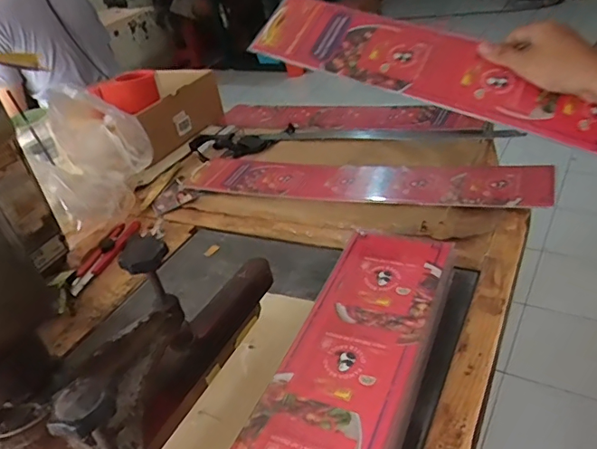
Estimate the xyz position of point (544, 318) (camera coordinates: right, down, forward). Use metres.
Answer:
(0.851, 0.324, 1.741)

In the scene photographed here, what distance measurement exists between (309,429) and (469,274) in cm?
28.3

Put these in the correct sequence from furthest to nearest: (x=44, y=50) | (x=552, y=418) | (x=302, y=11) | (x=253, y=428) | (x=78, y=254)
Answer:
(x=44, y=50) > (x=552, y=418) > (x=78, y=254) > (x=302, y=11) > (x=253, y=428)

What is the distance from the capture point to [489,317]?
0.513 metres

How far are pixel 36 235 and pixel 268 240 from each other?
281mm

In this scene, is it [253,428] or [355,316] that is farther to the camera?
[355,316]

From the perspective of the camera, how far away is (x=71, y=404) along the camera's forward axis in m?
0.261

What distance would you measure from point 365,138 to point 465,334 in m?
0.467

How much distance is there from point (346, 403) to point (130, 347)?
0.170m

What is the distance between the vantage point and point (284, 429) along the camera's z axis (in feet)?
1.246

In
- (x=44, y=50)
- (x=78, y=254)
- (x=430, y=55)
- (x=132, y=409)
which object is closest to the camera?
(x=132, y=409)

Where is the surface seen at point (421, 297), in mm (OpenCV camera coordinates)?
(115, 68, 468)

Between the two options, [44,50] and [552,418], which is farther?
[44,50]

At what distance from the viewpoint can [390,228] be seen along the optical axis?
65.7 centimetres

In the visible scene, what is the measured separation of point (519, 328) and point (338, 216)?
1.323 meters

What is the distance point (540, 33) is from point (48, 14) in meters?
1.680

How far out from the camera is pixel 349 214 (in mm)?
689

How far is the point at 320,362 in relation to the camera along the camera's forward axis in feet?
1.399

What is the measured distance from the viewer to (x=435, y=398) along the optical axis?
441 millimetres

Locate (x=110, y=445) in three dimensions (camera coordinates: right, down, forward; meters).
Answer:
(-0.108, 0.127, 0.288)

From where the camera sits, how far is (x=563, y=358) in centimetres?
171.3

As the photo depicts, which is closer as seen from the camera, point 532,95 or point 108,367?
point 108,367

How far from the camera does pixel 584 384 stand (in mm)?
1697
